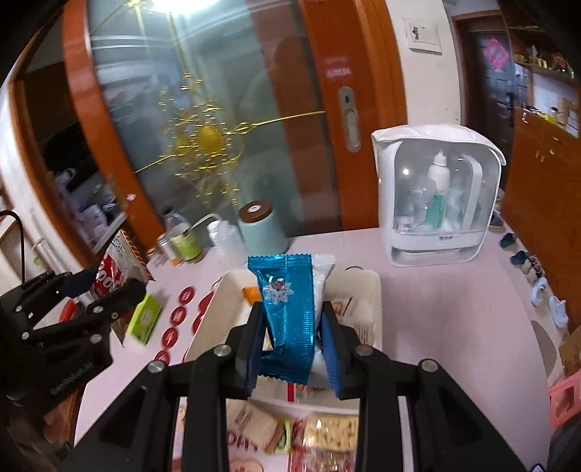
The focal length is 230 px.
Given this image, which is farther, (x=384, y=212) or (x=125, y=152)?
(x=125, y=152)

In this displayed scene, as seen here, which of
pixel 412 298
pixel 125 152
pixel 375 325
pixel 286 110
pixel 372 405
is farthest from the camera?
pixel 125 152

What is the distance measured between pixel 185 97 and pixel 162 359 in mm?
648

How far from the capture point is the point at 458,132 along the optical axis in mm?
289

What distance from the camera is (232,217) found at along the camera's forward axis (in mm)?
684

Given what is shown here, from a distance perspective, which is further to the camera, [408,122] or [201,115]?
[201,115]

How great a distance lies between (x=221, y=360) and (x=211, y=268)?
23.53 inches

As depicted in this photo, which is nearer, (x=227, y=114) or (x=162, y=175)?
(x=227, y=114)

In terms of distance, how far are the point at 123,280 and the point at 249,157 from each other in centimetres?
48.3

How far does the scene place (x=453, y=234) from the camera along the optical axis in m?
0.361

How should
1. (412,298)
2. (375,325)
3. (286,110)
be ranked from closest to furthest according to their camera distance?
(375,325)
(412,298)
(286,110)

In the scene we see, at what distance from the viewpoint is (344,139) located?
48.8 cm

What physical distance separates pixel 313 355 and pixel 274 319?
0.027 metres

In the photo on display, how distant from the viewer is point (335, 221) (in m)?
0.655

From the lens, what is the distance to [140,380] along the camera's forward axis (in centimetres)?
5.2

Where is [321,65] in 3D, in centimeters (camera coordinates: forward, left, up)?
(38.1, -6.7, 37.6)

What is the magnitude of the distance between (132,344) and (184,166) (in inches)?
20.94

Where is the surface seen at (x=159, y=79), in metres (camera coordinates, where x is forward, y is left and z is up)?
(0.403, 0.344, 0.422)

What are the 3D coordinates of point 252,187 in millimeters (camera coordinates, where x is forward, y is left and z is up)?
(612, 107, 136)

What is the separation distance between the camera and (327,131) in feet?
1.619

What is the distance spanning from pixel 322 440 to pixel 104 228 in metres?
1.640

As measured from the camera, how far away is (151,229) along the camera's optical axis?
27.95 inches

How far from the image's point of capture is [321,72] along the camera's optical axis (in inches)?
15.45
